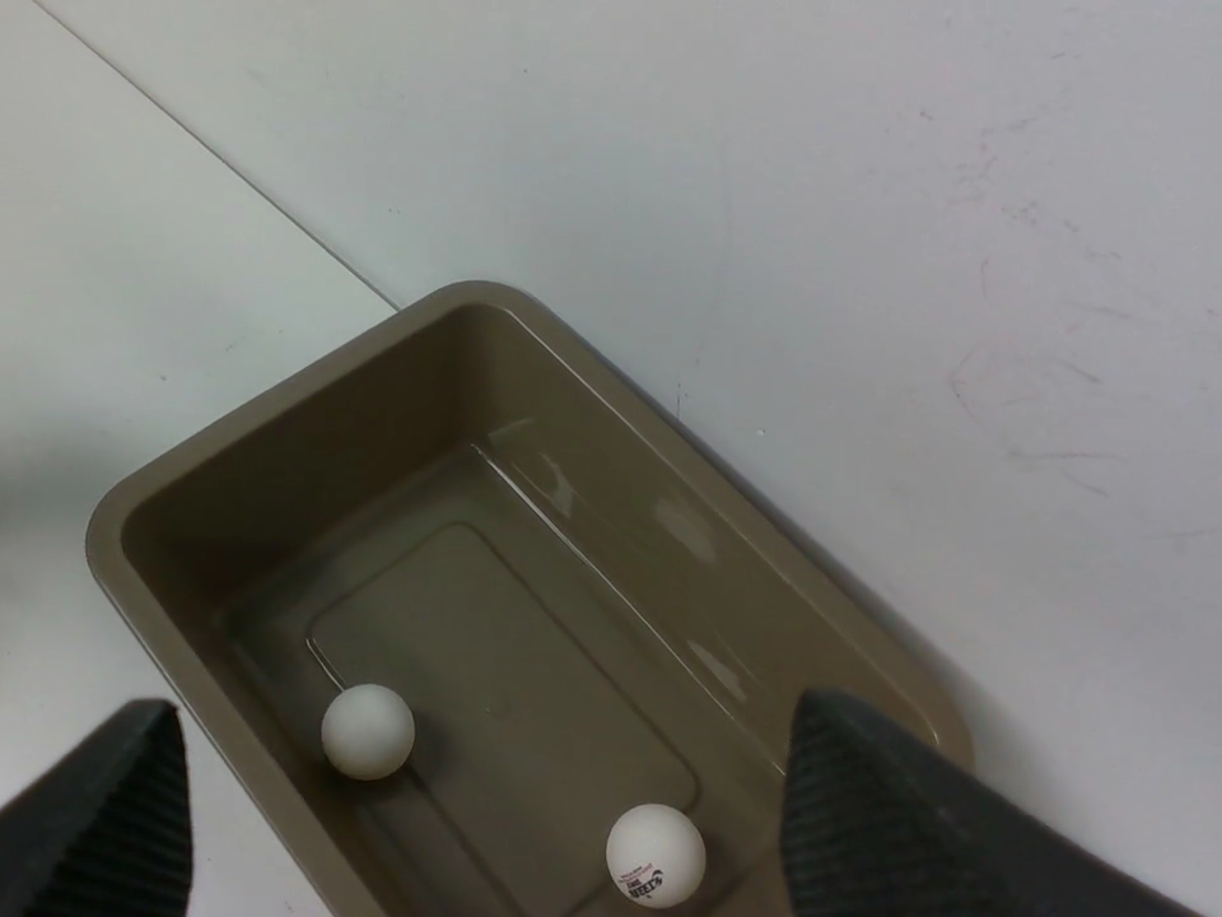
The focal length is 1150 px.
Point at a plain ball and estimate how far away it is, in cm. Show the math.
Location: (368, 727)
Edges: (367, 684), (367, 780)
Span in the image = 780 - 684 = 96 px
Physical span ≈ 4.1 cm
Depth = focal length · physical span / span in the image = 1150 · 4.1 / 96 = 49.1 cm
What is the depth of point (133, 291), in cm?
65.0
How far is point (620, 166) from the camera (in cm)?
44.0
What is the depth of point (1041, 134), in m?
0.307
